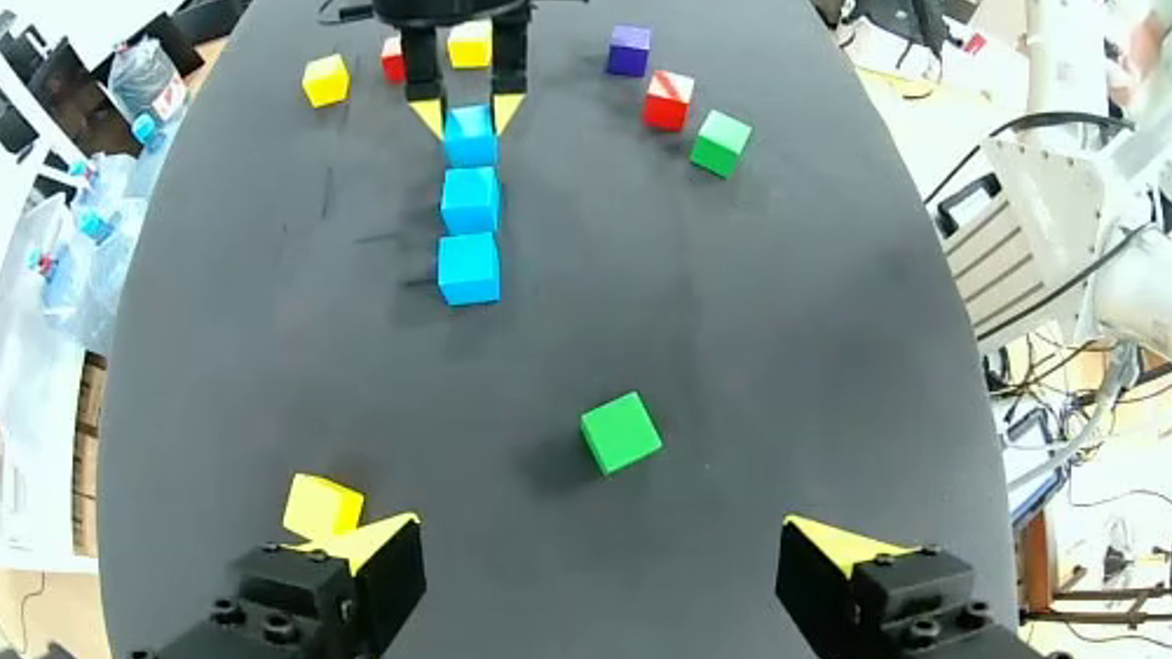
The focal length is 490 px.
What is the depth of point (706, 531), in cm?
24.5
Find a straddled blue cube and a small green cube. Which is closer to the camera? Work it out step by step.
Straddled blue cube: pixel (469, 256), depth ≈ 25.9 cm
Small green cube: pixel (619, 437), depth ≈ 23.0 cm
Depths: 23.0 < 25.9
Closer to the camera: small green cube
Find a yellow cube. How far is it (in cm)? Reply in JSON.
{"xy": [329, 80], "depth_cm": 31.7}
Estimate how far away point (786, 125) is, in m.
0.35
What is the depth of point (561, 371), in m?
0.27
